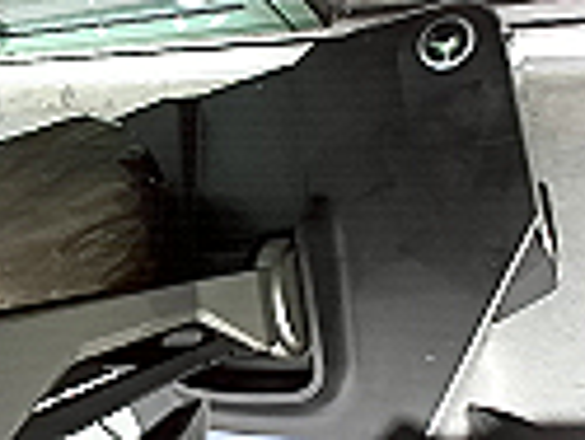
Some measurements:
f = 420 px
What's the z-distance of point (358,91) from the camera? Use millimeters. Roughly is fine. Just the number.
462
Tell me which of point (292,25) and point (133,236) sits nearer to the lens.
point (133,236)
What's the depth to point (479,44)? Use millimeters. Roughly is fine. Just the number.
416
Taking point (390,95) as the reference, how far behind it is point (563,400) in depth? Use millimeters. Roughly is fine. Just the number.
203
